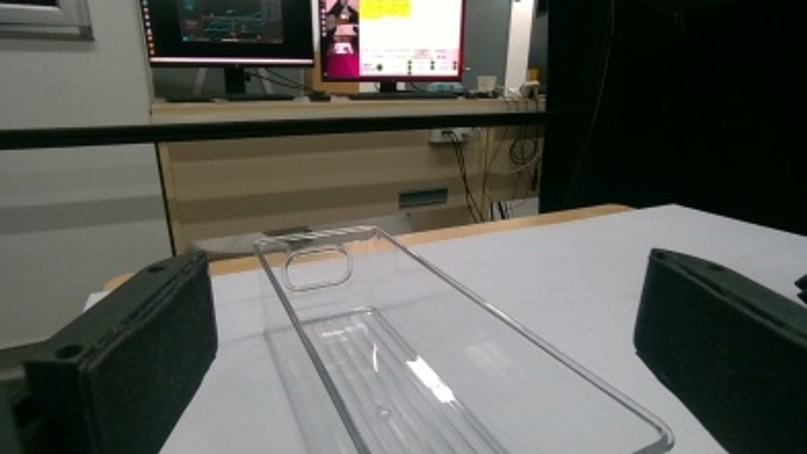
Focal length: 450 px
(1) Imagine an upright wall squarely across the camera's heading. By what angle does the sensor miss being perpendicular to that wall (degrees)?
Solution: 73
